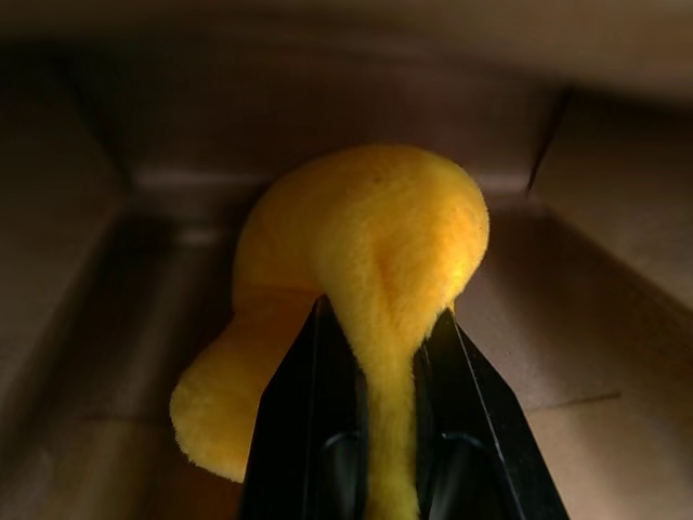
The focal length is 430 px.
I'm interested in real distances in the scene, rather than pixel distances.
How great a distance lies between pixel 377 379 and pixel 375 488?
0.01 metres

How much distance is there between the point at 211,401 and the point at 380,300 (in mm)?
50

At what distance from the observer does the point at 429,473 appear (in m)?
0.06

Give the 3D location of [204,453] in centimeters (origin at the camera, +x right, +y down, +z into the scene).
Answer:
(-2.9, 4.1, 9.1)

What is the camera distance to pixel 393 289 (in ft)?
0.21

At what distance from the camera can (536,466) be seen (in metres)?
0.06

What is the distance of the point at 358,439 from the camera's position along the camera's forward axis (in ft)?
0.19

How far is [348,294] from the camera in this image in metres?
0.07

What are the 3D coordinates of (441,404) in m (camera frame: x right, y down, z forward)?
(0.014, 0.021, 0.061)

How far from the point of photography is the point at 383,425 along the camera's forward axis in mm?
63

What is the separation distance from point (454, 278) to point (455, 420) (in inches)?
0.83

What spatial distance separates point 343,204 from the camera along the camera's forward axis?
0.240ft

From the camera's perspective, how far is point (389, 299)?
0.07 metres

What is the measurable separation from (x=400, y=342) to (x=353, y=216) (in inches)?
0.85

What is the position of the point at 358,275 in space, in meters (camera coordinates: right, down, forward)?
(0.003, 0.003, 0.067)

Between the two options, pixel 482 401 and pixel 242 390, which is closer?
pixel 482 401

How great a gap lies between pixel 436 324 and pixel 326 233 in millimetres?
24

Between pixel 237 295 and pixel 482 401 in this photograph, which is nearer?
pixel 482 401

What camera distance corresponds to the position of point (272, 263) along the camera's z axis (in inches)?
4.27

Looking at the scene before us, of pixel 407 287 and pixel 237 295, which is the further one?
pixel 237 295
